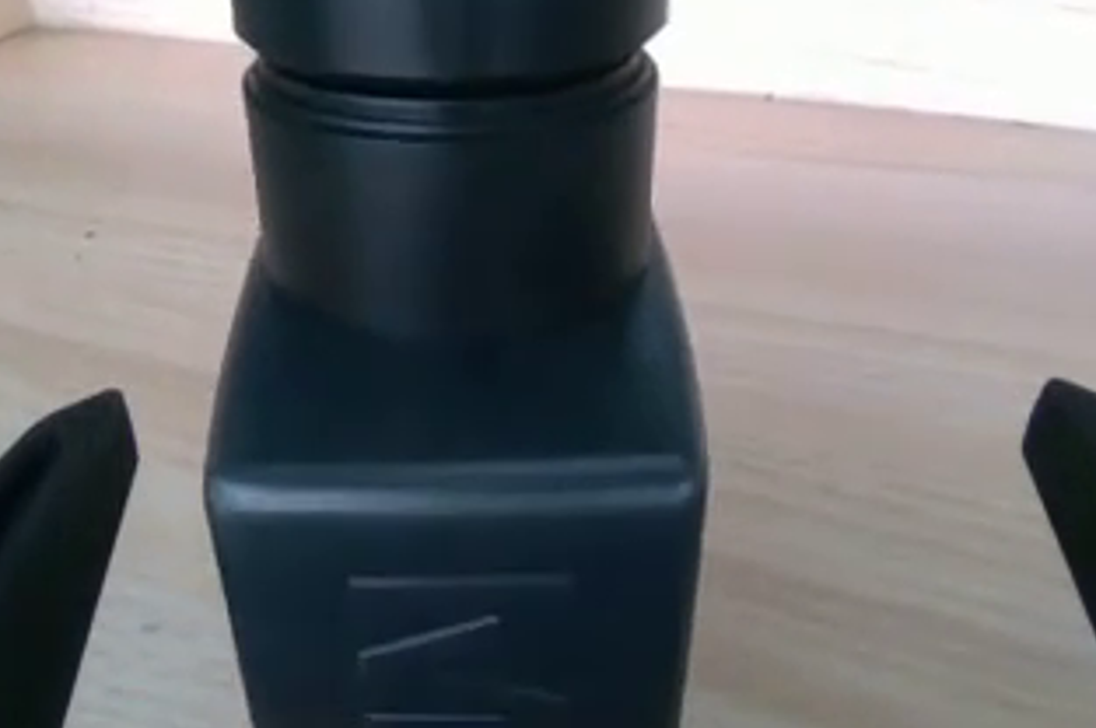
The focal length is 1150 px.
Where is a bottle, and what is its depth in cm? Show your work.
Position in the image: (456, 572)
Opposite edges: (211, 441), (705, 441)
Size in pixels = 705 − 211 = 494 px
Actual size ≈ 3.2 cm
Depth = focal length × actual size / size in pixels = 1150 × 3.2 / 494 = 7.4 cm
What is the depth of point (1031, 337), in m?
0.267
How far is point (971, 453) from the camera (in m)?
0.233
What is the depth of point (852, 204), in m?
0.324
